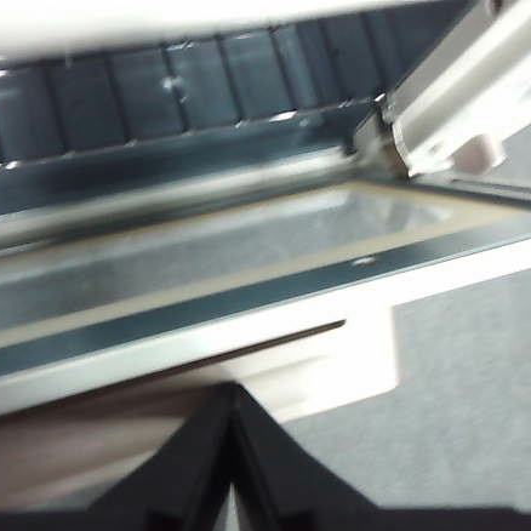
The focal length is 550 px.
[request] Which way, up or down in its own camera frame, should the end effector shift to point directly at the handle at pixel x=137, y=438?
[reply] down
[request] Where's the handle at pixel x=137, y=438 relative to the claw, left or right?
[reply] left
